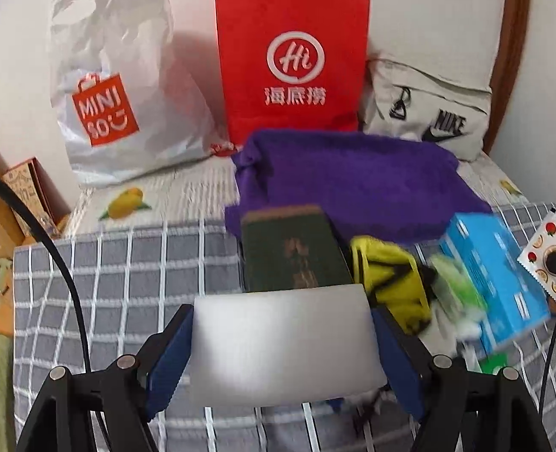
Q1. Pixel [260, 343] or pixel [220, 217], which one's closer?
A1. pixel [260, 343]

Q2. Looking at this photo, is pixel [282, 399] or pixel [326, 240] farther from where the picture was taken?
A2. pixel [326, 240]

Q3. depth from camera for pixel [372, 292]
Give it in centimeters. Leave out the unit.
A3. 22.4

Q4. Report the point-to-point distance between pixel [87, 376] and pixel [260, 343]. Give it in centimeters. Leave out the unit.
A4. 6.9

